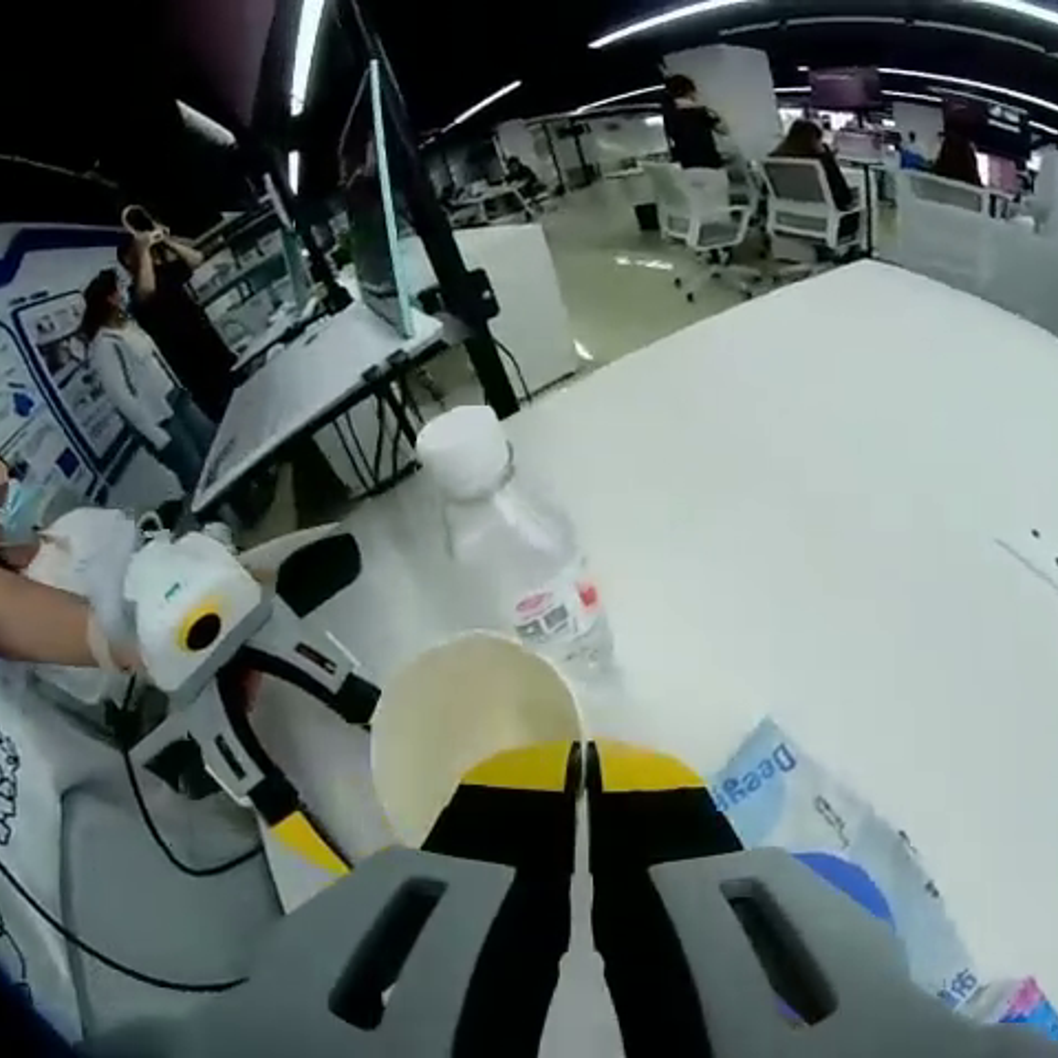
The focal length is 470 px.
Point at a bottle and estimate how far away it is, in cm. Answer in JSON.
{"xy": [510, 541], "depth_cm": 17.6}
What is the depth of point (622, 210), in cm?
406.3
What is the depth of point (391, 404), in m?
1.460
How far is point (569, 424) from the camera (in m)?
0.458
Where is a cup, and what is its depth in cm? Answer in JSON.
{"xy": [477, 695], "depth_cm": 13.8}
